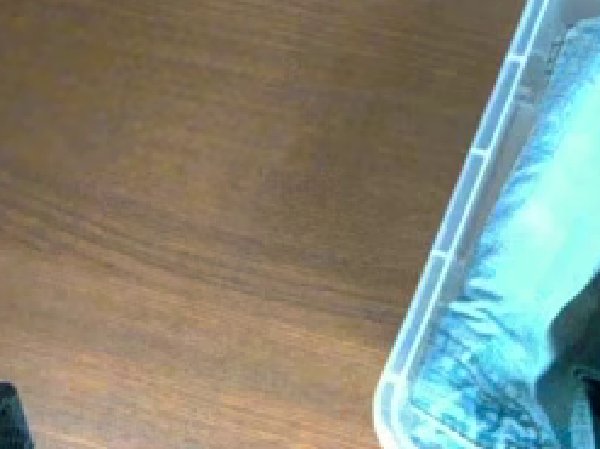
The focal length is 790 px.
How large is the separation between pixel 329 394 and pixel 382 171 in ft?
0.455

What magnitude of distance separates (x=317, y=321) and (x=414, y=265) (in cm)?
6.7

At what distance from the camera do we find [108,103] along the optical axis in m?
0.547

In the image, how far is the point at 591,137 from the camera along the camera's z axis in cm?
35.0

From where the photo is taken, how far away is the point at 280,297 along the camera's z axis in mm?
495

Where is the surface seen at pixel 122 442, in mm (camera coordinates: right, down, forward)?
(-100, 126, 495)

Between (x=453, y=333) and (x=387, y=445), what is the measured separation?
5.3 centimetres

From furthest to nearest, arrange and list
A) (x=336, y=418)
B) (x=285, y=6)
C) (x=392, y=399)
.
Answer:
1. (x=285, y=6)
2. (x=336, y=418)
3. (x=392, y=399)

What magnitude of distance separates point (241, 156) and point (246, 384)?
0.142 metres

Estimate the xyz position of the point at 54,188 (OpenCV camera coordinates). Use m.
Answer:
(-0.156, -0.025, 0.540)

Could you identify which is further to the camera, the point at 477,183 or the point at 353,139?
the point at 353,139

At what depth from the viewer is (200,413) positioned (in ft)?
1.605

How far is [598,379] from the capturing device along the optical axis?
1.149 ft

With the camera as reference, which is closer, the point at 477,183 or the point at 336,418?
the point at 477,183

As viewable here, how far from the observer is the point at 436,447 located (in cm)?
32.9

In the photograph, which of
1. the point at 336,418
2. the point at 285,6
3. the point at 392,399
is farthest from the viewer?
the point at 285,6

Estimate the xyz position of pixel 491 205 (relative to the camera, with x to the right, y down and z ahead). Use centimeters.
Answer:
(8.7, -0.9, 34.9)

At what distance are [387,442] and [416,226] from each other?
0.178m

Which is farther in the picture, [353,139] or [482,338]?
[353,139]

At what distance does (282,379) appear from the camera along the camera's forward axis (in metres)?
0.483

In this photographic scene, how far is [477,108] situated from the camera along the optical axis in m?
0.495

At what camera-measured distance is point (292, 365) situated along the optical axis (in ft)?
1.588

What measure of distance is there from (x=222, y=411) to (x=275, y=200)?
130 mm
